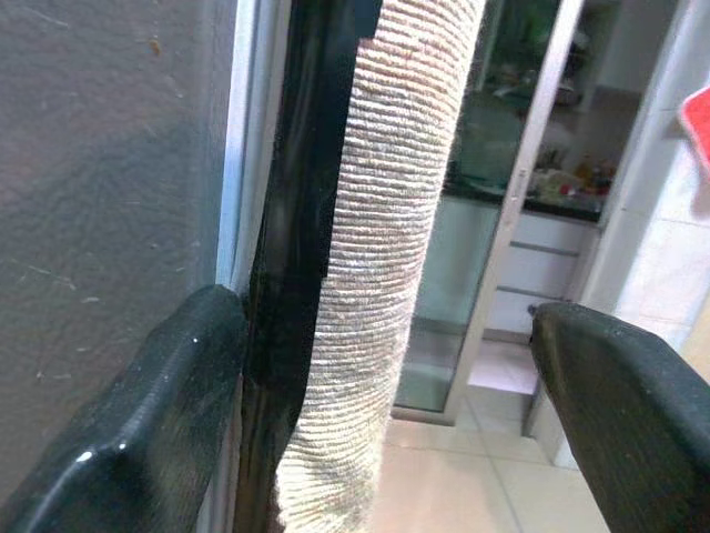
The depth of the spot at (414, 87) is 7.8cm.
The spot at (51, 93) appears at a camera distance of 7.5cm.
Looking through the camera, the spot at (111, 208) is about 8.3cm away.
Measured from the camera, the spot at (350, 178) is 8.0cm away.
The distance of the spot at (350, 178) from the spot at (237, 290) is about 3.5cm.
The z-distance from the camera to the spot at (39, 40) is 7.2cm.
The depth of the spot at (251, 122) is 8.4cm.
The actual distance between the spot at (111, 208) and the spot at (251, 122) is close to 3.0cm.
